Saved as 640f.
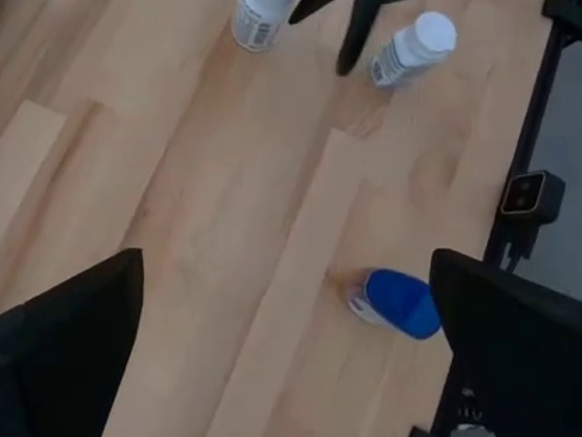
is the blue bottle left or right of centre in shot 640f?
right
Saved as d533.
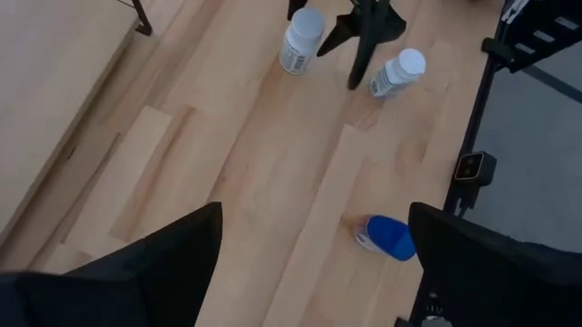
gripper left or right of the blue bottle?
left
